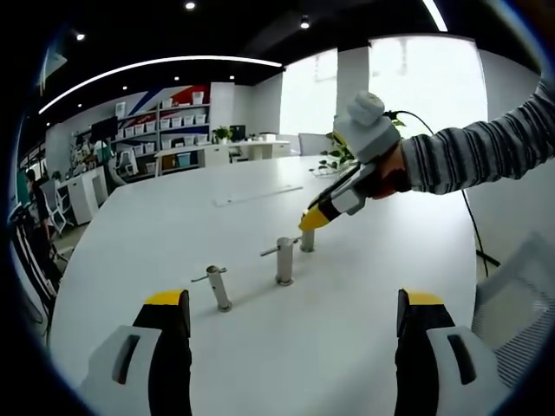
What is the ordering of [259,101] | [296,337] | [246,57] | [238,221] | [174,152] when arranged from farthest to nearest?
[259,101]
[246,57]
[174,152]
[238,221]
[296,337]

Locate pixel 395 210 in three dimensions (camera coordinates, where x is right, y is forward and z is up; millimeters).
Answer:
(326, 488, 6)

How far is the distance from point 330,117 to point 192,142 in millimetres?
3612

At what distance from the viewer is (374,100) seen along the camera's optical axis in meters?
0.15

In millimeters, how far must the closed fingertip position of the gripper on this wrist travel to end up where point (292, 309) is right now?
96

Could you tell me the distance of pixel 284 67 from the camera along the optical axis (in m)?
3.66

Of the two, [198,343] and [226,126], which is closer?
[198,343]

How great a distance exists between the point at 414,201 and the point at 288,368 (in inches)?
26.82

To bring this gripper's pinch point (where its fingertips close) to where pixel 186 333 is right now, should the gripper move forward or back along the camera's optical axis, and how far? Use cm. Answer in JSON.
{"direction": "back", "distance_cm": 4.7}

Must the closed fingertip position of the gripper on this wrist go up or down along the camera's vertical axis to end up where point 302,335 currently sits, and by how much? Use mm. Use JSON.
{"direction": "down", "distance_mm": 71}

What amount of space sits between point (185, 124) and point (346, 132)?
5.22 m

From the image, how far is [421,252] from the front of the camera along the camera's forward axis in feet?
0.95

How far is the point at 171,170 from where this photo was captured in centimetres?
390.6

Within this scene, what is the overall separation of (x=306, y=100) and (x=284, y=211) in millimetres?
3881

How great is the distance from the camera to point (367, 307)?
19.2 cm

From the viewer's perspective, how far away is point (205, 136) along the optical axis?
14.258ft

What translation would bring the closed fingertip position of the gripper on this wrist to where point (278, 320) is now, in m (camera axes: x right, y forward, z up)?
(-0.014, 0.063, -0.062)

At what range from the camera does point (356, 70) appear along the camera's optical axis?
7.174ft

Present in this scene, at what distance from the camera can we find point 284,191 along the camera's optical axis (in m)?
0.59

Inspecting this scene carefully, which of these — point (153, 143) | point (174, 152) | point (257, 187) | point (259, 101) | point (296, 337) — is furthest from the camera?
point (259, 101)

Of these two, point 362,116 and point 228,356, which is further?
point 362,116

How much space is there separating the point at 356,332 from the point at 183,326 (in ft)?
0.57

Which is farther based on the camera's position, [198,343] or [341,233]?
[341,233]

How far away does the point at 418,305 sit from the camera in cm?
6.8

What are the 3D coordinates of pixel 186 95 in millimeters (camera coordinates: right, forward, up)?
(-2972, 3900, 3381)

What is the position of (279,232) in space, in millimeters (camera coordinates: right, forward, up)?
(-17, 354, -40)

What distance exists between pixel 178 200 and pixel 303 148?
1.40 metres
